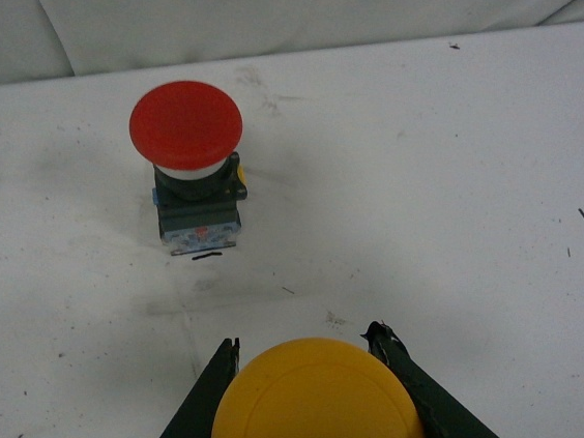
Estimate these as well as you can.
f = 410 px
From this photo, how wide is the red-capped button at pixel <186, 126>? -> roughly 0.037 meters
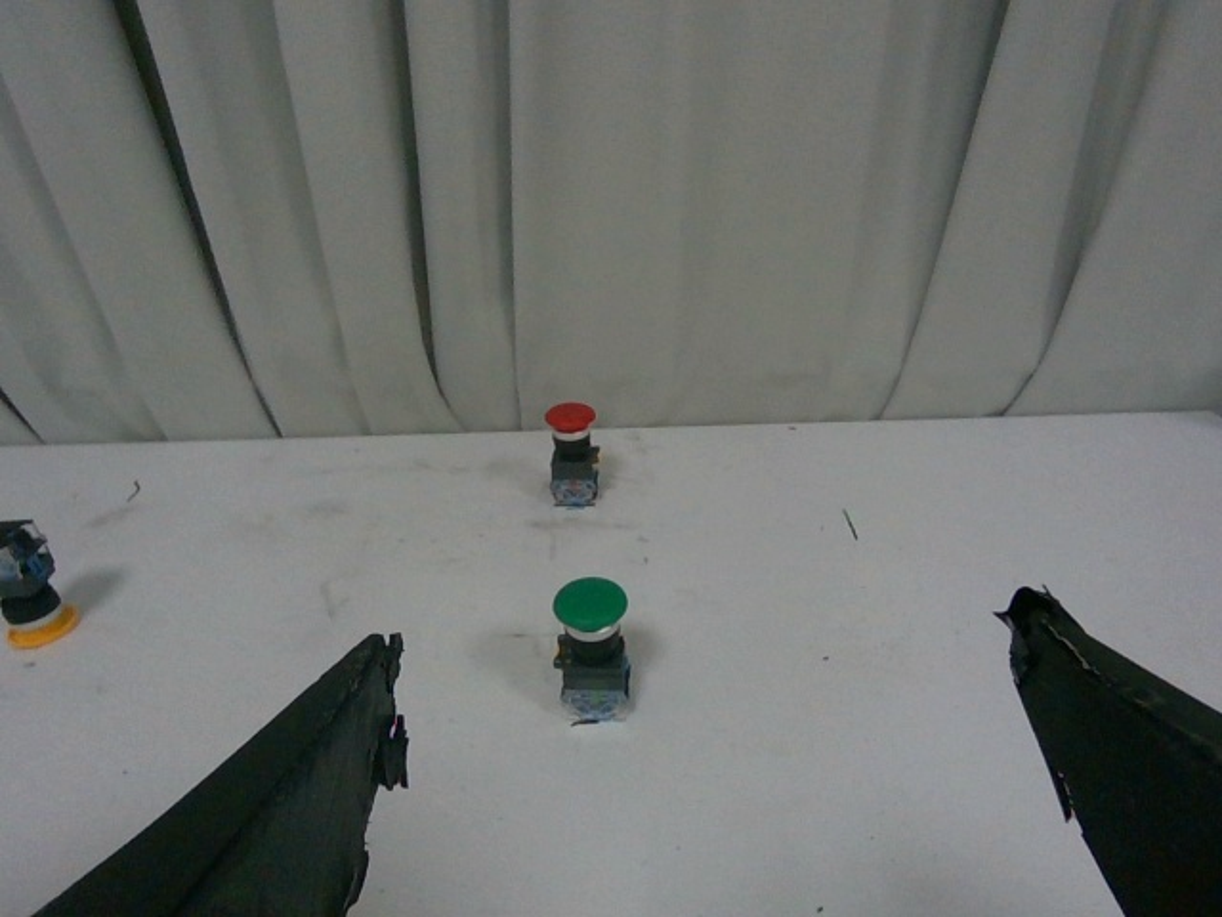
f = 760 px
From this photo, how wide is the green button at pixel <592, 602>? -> roughly 0.037 meters
